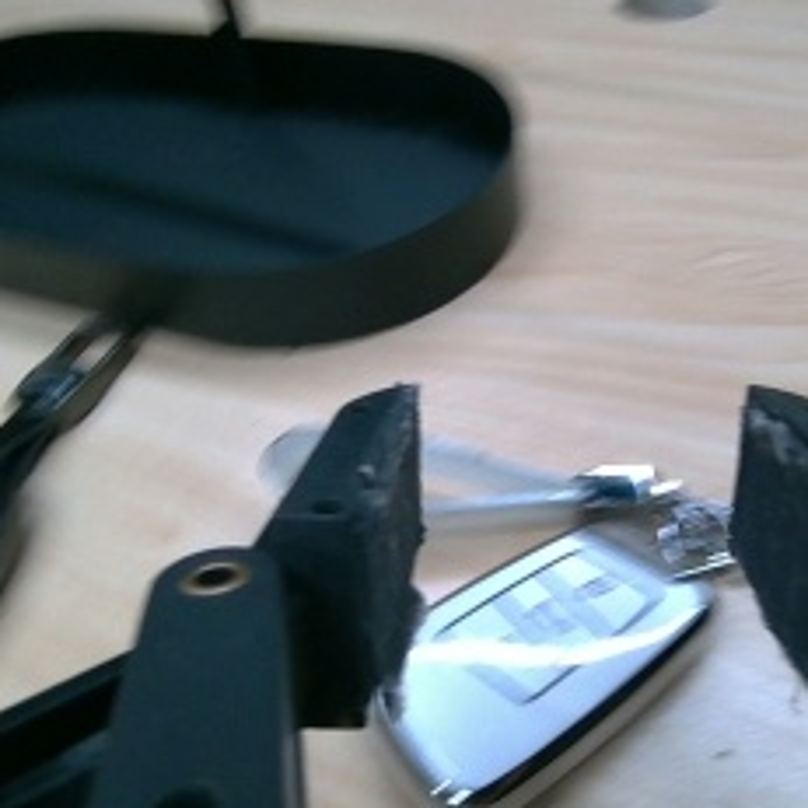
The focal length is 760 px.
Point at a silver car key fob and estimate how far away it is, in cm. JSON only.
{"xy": [547, 652], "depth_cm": 14.1}
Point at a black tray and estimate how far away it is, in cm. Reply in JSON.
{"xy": [236, 190], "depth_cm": 29.8}
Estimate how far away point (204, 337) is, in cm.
23.0
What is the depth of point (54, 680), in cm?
16.1
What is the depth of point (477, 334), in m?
0.23
